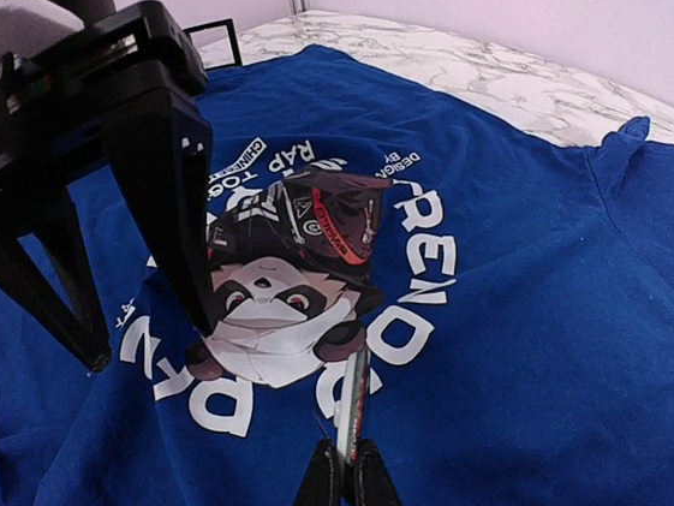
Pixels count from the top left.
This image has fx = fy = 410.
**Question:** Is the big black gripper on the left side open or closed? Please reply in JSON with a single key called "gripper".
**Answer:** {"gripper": "open"}

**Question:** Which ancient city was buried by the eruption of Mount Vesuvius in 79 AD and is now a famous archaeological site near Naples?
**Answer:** Pompeii was buried by that eruption.

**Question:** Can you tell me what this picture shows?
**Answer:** A blue garment printed with a cartoon panda and white lettering lies spread on a white marble-patterned surface, with a large black gripper reaching in from the left and a slim object held up by dark fingers at the bottom.

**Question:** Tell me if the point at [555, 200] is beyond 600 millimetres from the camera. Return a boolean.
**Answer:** False

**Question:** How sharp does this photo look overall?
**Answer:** It is a bit soft and grainy, though the main shapes are still clear.

